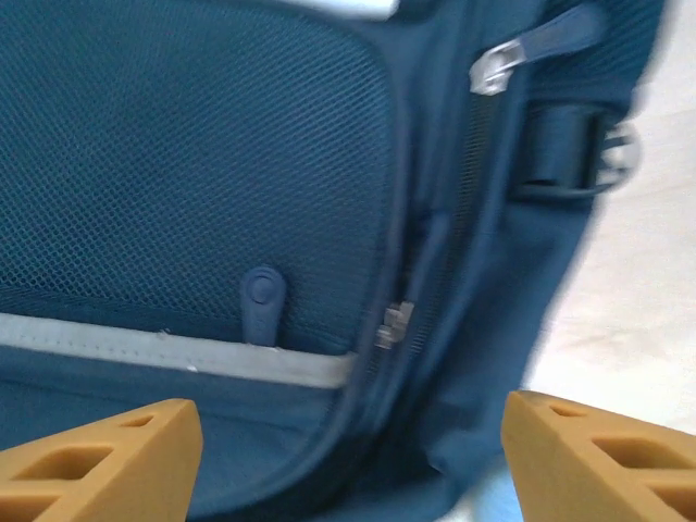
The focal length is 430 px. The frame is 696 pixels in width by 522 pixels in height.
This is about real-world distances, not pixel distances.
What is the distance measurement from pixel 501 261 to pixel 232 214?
92mm

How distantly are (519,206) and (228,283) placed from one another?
101 millimetres

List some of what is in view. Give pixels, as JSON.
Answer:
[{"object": "mesh pocket", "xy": [196, 141]}, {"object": "zip", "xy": [462, 218]}]

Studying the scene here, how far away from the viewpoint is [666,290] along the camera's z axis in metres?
0.184

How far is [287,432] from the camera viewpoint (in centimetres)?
13.3

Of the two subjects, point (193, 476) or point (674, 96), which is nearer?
point (193, 476)

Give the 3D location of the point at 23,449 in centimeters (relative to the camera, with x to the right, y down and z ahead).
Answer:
(-5.4, 3.1, 7.0)

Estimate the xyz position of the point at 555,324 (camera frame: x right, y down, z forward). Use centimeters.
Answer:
(9.3, 2.8, 18.6)

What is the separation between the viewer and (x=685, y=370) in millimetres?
184

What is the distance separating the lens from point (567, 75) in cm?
14.4

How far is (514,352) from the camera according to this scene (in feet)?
0.463

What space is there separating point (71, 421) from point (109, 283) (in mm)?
43

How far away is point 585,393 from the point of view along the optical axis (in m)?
0.186

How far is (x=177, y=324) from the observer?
0.132 metres

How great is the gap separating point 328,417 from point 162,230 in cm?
7.8

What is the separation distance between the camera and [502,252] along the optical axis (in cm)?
14.8

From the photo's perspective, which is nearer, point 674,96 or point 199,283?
point 199,283

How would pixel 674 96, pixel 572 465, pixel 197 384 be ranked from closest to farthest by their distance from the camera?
1. pixel 572 465
2. pixel 197 384
3. pixel 674 96
